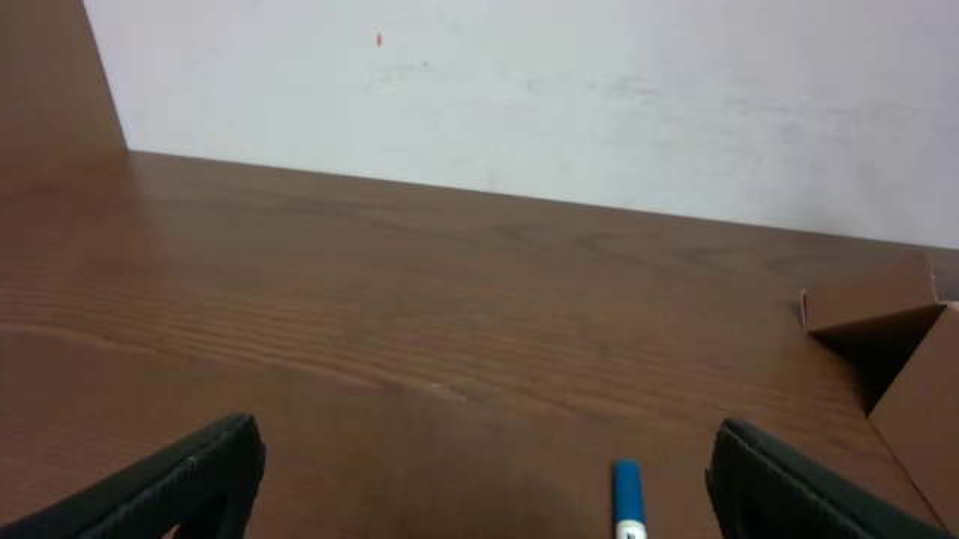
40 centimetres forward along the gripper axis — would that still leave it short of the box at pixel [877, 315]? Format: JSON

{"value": false}

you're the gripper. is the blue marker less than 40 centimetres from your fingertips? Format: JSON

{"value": true}

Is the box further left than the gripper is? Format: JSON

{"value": false}

